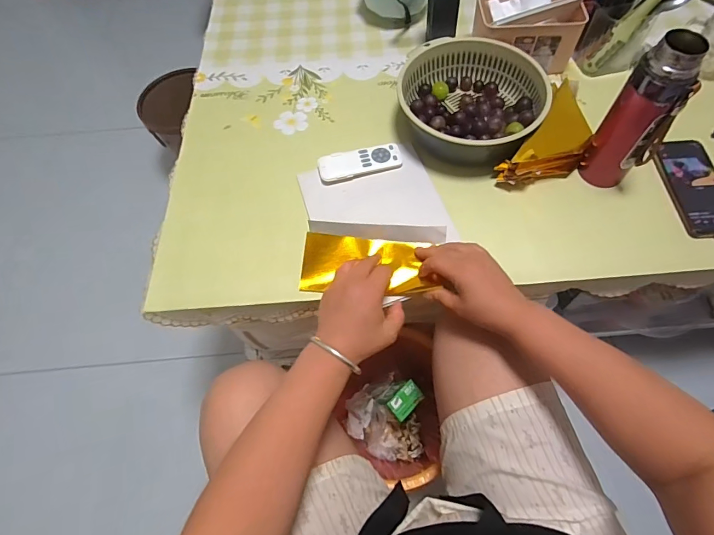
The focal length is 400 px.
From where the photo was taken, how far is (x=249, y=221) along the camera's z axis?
624mm

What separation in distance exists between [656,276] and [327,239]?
46.2cm

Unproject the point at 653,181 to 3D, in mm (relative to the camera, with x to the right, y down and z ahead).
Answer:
(442, -129, 556)

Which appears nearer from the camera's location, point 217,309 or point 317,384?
point 317,384

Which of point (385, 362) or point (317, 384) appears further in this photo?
point (385, 362)

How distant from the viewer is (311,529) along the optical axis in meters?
0.455

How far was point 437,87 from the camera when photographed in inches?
25.66

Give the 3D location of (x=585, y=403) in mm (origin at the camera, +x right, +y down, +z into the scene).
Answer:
(228, 135, 394)

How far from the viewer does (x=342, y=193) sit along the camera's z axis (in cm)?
59.1

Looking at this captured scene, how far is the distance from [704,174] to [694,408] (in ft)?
1.291

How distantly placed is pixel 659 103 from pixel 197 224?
627 mm

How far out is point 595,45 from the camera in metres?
0.630

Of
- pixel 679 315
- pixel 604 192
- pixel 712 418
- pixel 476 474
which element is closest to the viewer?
pixel 712 418

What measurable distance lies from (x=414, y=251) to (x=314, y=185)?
0.186m

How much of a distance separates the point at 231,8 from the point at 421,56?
1.572 feet

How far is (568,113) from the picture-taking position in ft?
1.906

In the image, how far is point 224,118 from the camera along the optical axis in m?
0.692

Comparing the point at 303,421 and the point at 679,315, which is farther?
the point at 679,315

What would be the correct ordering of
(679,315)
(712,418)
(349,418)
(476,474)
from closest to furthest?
(712,418) < (476,474) < (349,418) < (679,315)

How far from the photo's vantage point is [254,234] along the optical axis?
61.8cm

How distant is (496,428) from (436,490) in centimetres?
21.1

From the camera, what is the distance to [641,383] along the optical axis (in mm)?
355

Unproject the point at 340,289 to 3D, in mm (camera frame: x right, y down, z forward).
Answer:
(-18, 23, 465)
